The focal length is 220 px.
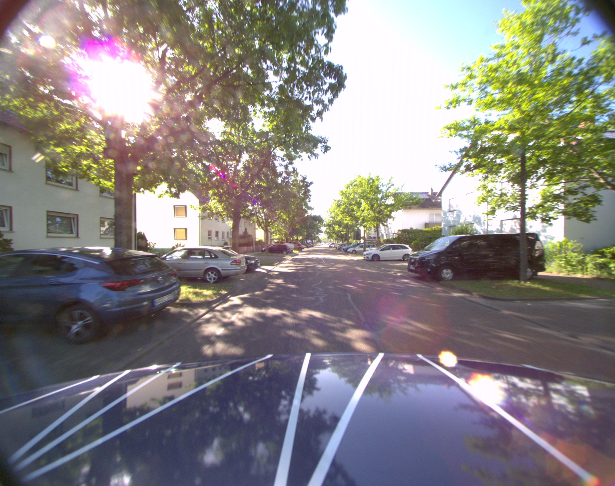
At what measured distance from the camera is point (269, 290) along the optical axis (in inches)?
312

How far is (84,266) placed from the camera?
352cm

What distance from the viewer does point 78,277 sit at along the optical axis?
3.40 meters

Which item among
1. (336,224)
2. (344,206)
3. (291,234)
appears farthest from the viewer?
(291,234)

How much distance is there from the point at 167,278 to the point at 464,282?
420 inches

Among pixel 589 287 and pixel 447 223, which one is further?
pixel 447 223

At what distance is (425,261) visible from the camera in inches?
353

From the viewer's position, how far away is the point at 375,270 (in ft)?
45.0

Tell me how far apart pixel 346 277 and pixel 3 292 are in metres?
9.80

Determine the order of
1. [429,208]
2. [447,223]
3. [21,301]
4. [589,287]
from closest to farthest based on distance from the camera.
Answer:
[21,301] < [589,287] < [447,223] < [429,208]

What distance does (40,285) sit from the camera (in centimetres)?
341

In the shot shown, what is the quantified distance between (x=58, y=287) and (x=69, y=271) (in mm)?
260

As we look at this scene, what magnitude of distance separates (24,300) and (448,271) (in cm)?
1120

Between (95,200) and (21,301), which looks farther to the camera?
(95,200)

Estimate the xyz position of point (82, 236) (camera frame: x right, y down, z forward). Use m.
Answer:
(-13.79, -0.56, 13.18)

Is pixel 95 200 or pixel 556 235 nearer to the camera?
pixel 556 235

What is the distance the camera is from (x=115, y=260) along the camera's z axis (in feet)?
13.2

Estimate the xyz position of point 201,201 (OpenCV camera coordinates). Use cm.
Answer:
(-1319, -538, 2662)

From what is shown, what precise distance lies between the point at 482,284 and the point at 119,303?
10556 mm

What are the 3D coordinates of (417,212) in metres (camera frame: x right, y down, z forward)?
(17.03, -5.07, 33.69)

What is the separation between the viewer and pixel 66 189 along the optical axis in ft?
40.6

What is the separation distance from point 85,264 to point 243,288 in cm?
504

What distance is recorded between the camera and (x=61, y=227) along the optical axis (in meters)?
12.3
